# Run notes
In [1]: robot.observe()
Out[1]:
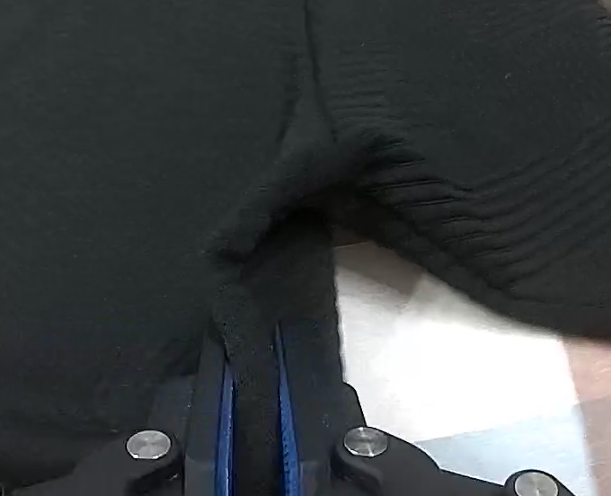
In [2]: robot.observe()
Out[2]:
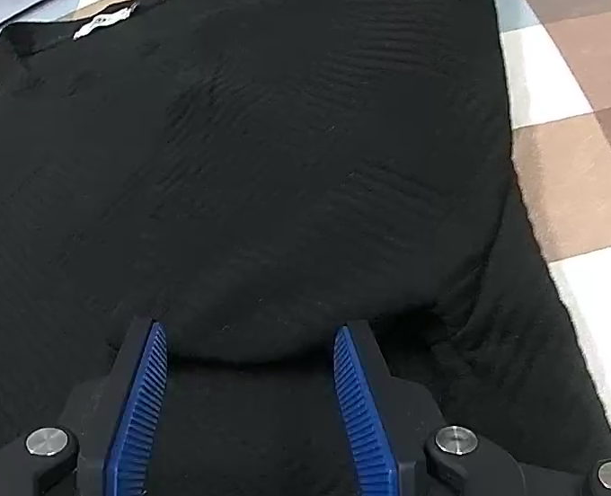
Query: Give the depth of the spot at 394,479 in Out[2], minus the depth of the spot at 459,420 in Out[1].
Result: -7.3 centimeters
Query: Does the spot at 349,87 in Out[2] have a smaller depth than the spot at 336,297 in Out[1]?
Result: No
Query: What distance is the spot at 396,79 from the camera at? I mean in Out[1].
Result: Approximately 20.2 centimeters
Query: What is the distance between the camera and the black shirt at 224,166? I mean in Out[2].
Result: Approximately 25.7 centimeters
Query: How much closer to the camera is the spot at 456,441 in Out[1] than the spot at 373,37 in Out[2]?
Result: 12.3 centimeters
